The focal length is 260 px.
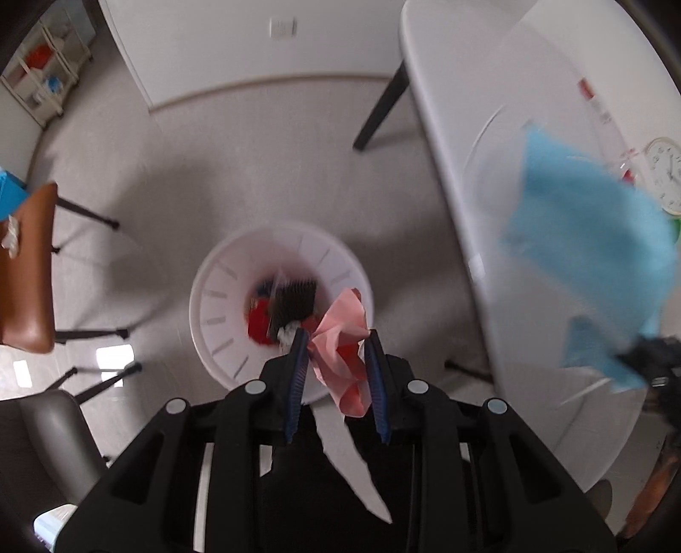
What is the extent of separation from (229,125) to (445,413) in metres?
1.173

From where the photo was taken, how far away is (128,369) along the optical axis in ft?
2.247

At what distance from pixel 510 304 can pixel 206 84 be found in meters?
1.311

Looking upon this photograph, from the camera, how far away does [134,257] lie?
78.2 centimetres

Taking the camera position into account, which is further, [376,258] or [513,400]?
[376,258]

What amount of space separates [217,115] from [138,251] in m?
0.654

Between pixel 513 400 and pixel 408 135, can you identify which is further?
pixel 408 135

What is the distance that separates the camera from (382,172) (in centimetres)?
100.0

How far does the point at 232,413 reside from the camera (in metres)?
0.063

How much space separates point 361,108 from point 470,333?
1.122 metres

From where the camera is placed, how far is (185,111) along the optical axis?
0.864m

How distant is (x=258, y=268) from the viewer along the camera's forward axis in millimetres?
491

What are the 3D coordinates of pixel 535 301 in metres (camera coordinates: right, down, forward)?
(0.160, 0.020, 0.164)

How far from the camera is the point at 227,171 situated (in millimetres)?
881

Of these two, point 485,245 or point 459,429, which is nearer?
point 459,429

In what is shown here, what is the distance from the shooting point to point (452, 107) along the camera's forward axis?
0.168 metres

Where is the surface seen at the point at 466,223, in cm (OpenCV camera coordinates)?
(8.7, -3.6, 15.6)
